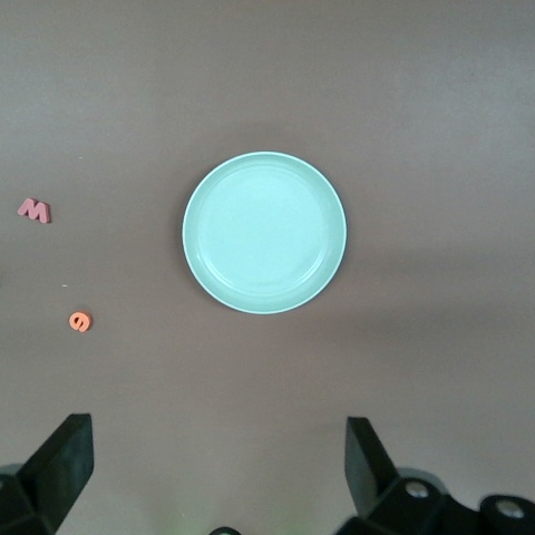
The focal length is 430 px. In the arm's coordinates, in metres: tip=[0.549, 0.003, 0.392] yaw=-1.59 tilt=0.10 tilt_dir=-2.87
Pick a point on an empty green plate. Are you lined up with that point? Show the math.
Empty green plate: pixel (264, 232)
Going straight down, the gripper lands at: (230, 252)
Gap right in the image: about 0.043 m
Gap up in the image: about 0.025 m
Image right, in the arm's axes = (cos(yaw), sin(yaw)) = (cos(-1.59), sin(-1.59)) = (-0.019, -1.000)
Image up, in the arm's axes = (-sin(yaw), cos(yaw)) = (1.000, -0.019)
Move = gap right * image right + gap up * image up = 0.043 * (-0.019, -1.000) + 0.025 * (1.000, -0.019) = (0.024, -0.043) m
Target = tip + move = (0.549, 0.003) + (0.024, -0.043) = (0.573, -0.040) m
Length of the move = sqrt(0.024^2 + (-0.043)^2) = 0.049 m
Lined up (within 0.02 m)? 0.049 >= 0.02, so no
